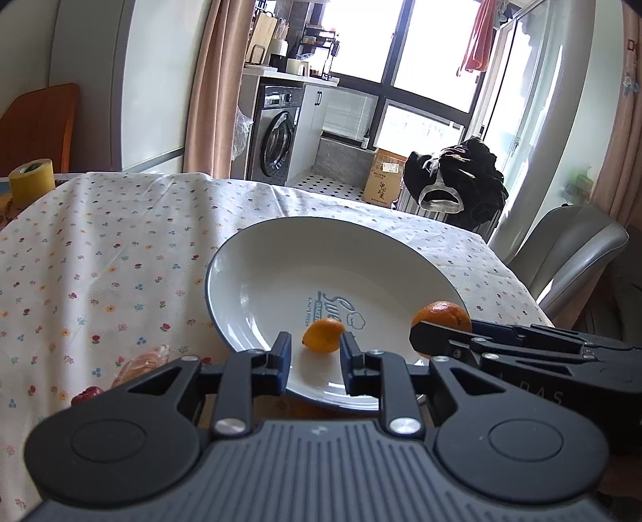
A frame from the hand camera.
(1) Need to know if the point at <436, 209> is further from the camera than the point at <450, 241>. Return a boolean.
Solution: true
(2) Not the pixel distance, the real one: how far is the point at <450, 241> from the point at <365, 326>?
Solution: around 0.26 metres
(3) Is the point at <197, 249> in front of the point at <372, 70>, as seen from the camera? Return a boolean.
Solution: true
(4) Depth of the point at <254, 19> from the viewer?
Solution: around 1.10 metres
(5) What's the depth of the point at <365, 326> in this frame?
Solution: around 0.23 metres
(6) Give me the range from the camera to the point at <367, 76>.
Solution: around 2.26 metres
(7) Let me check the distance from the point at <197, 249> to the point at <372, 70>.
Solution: around 2.67 metres
